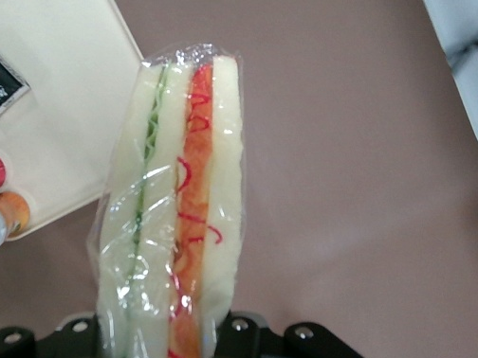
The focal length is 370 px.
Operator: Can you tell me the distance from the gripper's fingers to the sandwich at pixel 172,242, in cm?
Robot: Approximately 4.8 centimetres.
